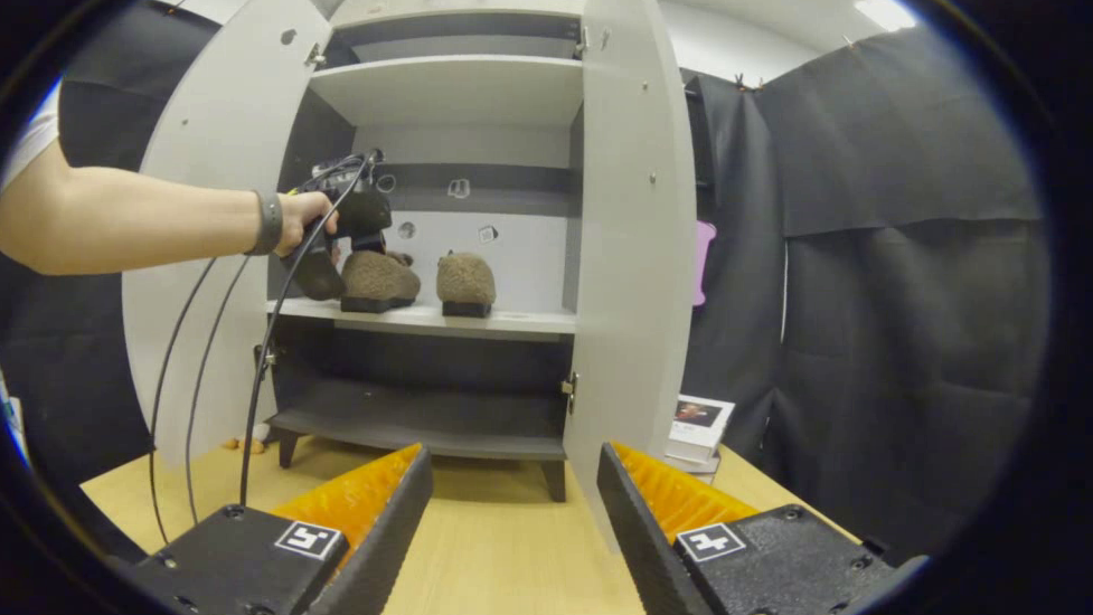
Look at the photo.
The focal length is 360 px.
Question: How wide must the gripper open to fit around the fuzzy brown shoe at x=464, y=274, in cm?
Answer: The fuzzy brown shoe at x=464, y=274: about 7.1 cm.

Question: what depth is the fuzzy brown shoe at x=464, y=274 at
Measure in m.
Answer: Depth: 0.419 m.

